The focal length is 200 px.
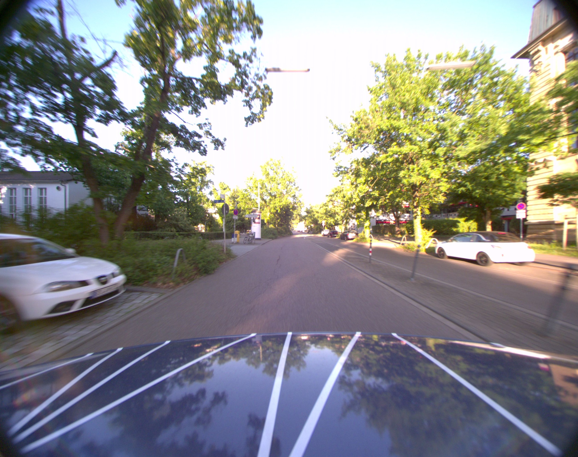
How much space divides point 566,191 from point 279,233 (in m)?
40.1

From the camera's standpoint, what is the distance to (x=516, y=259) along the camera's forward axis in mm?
7888

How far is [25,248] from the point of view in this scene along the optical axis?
398cm

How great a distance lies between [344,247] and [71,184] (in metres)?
31.3

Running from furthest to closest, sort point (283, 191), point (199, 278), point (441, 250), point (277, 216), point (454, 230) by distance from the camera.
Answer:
point (277, 216) → point (283, 191) → point (454, 230) → point (441, 250) → point (199, 278)

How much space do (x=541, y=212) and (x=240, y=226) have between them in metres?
53.9

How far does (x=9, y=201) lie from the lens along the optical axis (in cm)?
2320

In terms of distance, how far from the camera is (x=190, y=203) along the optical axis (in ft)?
120

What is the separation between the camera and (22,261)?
3.62 metres

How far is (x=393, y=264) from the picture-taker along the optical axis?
950 centimetres

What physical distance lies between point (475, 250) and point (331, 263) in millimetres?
6220

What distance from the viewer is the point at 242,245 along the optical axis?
2008cm

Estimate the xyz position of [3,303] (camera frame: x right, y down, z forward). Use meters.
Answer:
(-4.06, 1.02, 2.87)

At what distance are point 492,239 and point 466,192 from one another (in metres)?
9.47

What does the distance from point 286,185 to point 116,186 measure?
24664 mm

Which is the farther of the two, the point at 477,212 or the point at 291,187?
the point at 291,187

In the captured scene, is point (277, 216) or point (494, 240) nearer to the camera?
point (494, 240)

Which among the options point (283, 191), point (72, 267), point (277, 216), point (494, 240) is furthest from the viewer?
point (277, 216)

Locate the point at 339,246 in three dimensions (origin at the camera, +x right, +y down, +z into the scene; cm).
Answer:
(462, 147, 1901)

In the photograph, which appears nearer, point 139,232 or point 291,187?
point 139,232

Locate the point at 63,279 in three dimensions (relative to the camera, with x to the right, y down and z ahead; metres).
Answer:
(-3.88, 0.84, 3.47)

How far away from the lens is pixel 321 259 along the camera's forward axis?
11152mm

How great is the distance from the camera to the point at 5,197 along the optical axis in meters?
23.2
